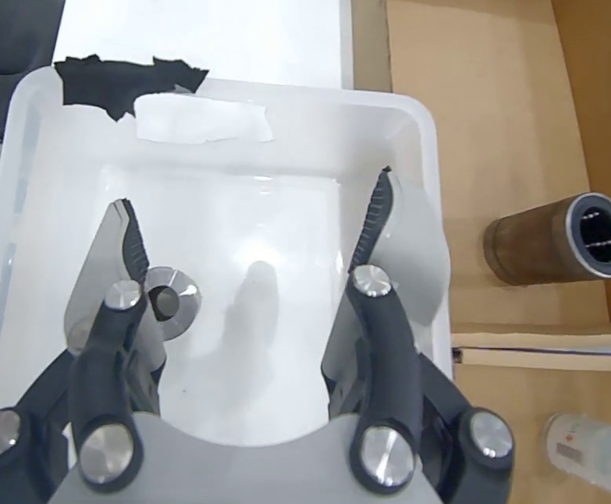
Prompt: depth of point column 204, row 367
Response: 9.5 inches.

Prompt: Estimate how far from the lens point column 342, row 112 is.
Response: Roughly 7.2 inches from the viewpoint.

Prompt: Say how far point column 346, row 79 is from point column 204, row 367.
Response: Close to 9.2 inches.

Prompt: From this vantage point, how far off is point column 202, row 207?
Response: Approximately 9.8 inches.

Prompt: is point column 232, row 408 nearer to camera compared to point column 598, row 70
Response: Yes

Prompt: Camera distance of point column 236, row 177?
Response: About 10.1 inches.

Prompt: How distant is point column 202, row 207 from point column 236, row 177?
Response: roughly 1.2 inches

